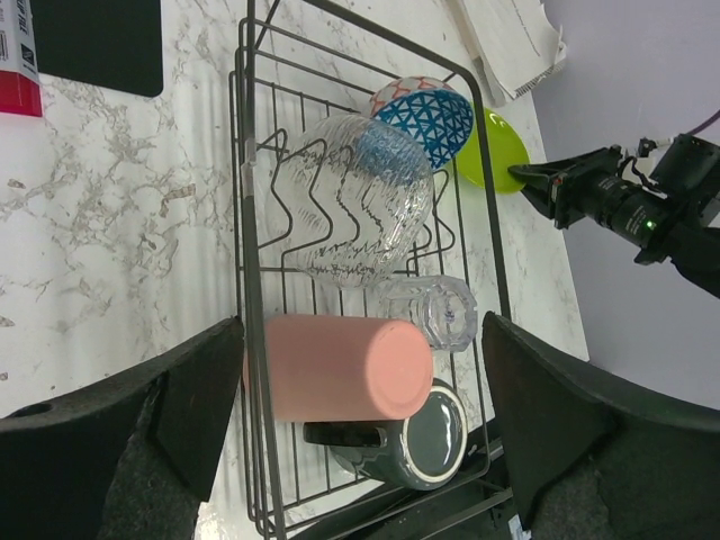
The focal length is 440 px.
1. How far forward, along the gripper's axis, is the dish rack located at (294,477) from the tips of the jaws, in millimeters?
24
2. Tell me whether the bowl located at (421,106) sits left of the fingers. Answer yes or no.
No
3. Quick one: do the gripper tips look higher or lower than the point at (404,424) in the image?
Higher
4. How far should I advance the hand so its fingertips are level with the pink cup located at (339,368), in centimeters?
4.4
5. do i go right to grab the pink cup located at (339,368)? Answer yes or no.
No
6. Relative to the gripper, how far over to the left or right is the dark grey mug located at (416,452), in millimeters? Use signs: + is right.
39
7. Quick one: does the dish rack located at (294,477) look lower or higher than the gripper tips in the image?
Lower
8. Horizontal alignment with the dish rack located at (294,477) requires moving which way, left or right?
left
